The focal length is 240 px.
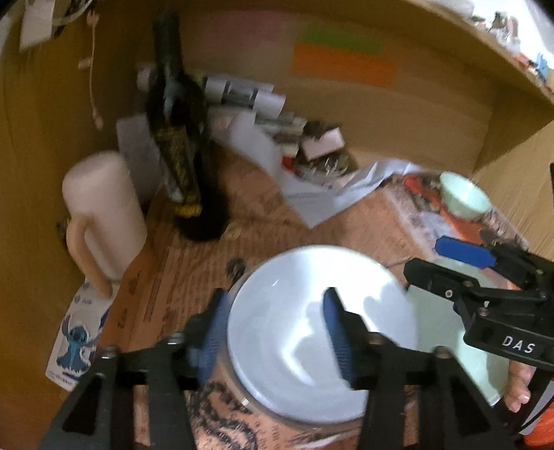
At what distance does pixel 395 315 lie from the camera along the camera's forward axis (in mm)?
163

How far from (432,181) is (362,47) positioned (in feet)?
1.22

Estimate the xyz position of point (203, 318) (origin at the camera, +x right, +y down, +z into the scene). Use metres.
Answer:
(-0.031, 0.040, 0.091)

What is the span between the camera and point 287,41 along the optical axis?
32.9cm

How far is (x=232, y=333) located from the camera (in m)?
0.15

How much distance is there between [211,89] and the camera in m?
0.27

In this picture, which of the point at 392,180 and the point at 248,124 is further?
the point at 392,180

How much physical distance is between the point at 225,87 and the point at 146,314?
0.30 metres

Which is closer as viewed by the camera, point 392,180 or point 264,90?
point 264,90

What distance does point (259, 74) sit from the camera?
37.1 centimetres

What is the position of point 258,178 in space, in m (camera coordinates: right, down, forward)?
(-0.026, -0.065, 0.324)

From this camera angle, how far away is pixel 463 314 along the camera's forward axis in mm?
87

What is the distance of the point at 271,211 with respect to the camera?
330 millimetres

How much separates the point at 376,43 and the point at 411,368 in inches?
19.40

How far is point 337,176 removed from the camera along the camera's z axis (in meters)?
0.40

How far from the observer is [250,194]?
0.33 meters

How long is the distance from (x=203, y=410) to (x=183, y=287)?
14.4cm

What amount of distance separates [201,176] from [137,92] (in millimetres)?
183

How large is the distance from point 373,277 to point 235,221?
21.0cm

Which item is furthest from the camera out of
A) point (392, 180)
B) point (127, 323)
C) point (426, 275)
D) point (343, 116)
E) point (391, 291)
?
point (392, 180)

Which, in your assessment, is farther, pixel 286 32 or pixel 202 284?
pixel 286 32

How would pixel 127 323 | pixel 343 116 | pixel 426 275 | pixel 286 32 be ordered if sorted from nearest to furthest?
1. pixel 426 275
2. pixel 127 323
3. pixel 286 32
4. pixel 343 116

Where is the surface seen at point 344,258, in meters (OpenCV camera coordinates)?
(0.060, 0.029, 0.200)
